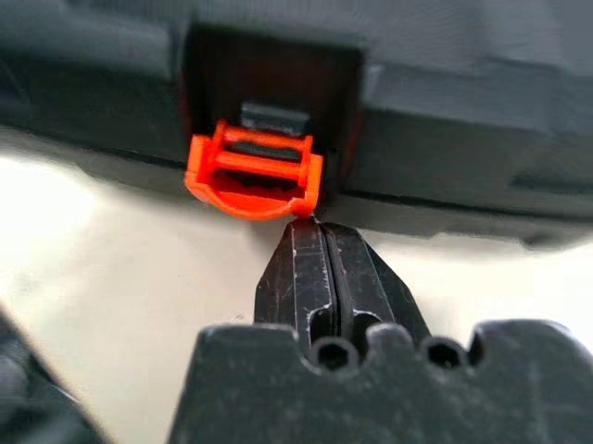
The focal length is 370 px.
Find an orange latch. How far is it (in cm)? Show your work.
Location: (227, 173)
Opposite edges: (188, 162), (320, 184)
Size in the image = √((320 - 188)² + (184 - 162)²) = 134 px
True size ≈ 2.5 cm
Distance from the camera = focal length · true size / size in the image = 370 · 2.5 / 134 = 6.9 cm
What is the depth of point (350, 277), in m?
0.070
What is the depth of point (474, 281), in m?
0.117
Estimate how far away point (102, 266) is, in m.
0.113
